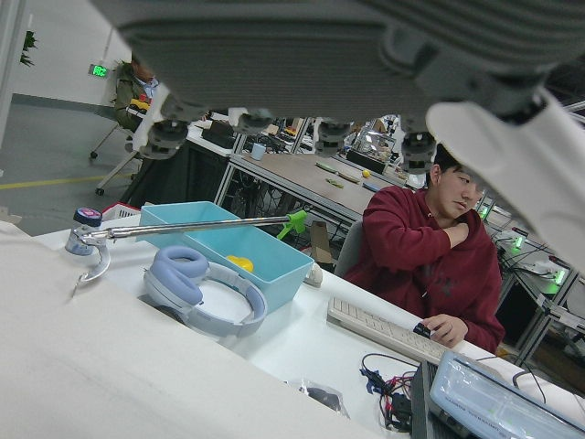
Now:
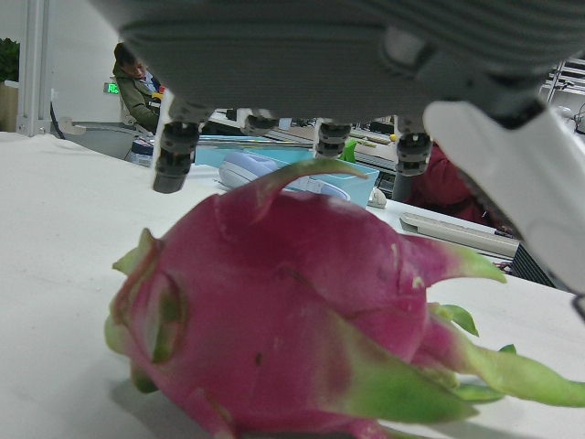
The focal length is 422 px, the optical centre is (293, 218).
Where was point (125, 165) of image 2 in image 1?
[48, 233]
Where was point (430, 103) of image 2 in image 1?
on the gripper
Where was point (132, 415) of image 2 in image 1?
out of view
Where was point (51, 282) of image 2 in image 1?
out of view
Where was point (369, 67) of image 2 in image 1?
on the gripper
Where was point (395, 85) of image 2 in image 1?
on the gripper
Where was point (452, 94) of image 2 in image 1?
on the gripper
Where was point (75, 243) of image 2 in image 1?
out of view
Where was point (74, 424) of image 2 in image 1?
out of view
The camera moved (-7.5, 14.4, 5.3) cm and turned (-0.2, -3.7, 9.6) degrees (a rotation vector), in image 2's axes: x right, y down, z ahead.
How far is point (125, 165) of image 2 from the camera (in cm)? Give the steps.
Match in image 1: (48, 233)
Lens distortion: small
Corrected for the turn = (48, 233) rotated by (0.2, 3.7, -9.6) degrees = (89, 268)
Disparity in y = 268 - 165 = 103 px
Pixels from centre = 268 - 218 = 50 px
Depth = (focal length * move down - pixels from centre * move ahead) / disparity = (422 * 14.4 - 50 * 5.3) / 103 = (6076.8 - 265) / 103 = 5811.8 / 103 = 56.4 cm
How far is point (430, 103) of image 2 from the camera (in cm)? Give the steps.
Match in image 1: it moves with the camera, so can't triangulate
Depth by eye: about 7.9 cm
